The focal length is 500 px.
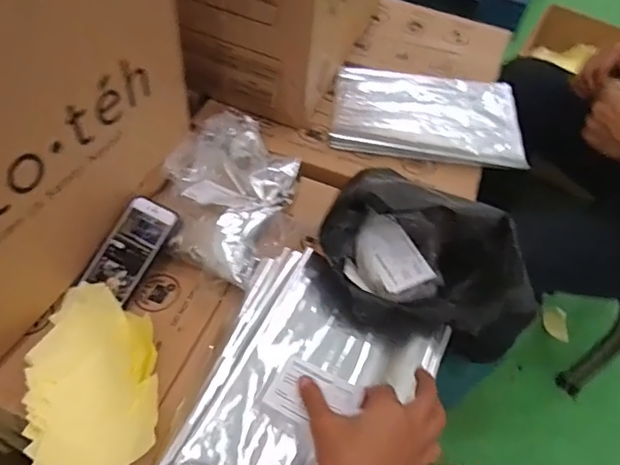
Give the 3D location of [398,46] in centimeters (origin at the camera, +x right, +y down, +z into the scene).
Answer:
(16.6, -34.9, 94.2)

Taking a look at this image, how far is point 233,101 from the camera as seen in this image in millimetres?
791

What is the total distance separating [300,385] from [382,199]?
20.7cm

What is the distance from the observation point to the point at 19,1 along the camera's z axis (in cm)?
39.7

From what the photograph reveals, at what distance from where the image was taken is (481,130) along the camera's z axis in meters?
0.803

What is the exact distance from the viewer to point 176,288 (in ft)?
2.012

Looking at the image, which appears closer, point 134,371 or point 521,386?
point 134,371

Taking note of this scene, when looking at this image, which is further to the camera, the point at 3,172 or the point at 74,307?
the point at 74,307

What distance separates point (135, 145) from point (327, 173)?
9.71 inches

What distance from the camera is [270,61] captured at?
71.8cm

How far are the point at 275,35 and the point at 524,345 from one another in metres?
0.853

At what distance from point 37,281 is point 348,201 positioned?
0.341 metres

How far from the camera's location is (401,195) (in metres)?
0.540

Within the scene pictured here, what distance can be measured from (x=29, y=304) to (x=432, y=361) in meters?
0.436

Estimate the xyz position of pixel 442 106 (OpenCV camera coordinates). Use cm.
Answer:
(22.0, -21.0, 83.5)

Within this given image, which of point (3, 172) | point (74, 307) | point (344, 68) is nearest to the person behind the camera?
point (3, 172)

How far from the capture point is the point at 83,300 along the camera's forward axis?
56.7 centimetres

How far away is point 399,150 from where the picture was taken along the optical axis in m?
0.783

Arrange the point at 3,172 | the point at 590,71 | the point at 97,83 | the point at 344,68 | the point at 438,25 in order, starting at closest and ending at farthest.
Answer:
the point at 3,172 → the point at 97,83 → the point at 590,71 → the point at 344,68 → the point at 438,25

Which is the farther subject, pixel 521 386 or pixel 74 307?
pixel 521 386

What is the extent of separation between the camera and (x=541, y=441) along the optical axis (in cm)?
100.5

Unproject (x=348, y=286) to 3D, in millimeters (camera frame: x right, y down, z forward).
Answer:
(42, 59, 551)

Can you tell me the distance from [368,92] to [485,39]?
32.0cm
